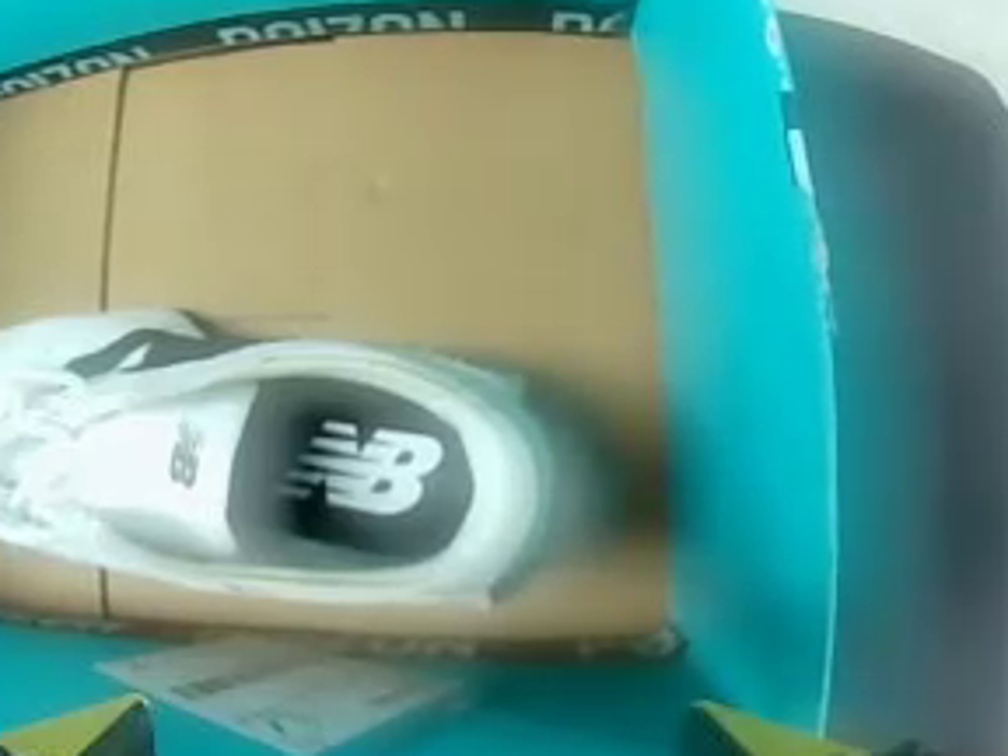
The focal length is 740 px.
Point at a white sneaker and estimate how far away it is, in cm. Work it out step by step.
Location: (292, 470)
Opposite edges: (228, 589), (267, 343)
Span in pixels = sqrt((267 - 228)^2 + (589 - 343)^2) = 249 px
Actual span ≈ 8.0 cm
Distance from the camera = focal length * actual span / span in pixels = 740 * 8.0 / 249 = 23.8 cm
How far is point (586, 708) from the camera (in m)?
0.217
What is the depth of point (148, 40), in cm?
29.7
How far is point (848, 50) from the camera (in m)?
0.289
